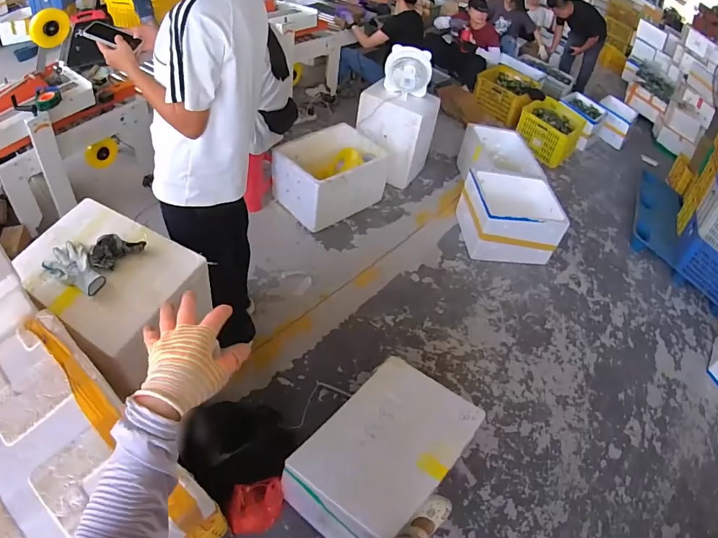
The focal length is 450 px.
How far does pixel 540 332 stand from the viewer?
2072mm

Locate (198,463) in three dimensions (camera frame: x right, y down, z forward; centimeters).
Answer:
(-46.3, 60.1, 119.6)

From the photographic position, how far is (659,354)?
2254 millimetres

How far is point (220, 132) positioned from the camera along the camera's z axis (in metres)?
0.951

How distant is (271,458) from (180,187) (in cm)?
88.0

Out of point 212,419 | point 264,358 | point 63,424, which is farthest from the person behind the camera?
point 264,358

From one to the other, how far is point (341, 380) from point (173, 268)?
881 mm

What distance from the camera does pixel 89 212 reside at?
1123 mm

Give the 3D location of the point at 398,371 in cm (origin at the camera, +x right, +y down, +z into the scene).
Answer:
(13.0, 31.8, 136.9)

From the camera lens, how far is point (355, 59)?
2959 millimetres

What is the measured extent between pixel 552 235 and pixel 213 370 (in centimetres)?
213.8

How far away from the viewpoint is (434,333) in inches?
76.39

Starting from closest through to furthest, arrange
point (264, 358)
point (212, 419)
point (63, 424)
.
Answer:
point (63, 424)
point (212, 419)
point (264, 358)

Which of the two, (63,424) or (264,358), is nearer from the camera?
(63,424)

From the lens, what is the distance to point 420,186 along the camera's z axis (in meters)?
2.610

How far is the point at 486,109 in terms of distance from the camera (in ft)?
11.475

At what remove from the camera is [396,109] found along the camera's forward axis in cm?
221.7

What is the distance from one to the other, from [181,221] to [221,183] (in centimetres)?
19.7

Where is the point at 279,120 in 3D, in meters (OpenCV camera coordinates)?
(-0.357, -0.703, 1.999)

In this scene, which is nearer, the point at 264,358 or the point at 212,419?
the point at 212,419

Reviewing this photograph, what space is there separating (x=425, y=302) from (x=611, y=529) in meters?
1.448

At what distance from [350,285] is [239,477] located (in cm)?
105.0
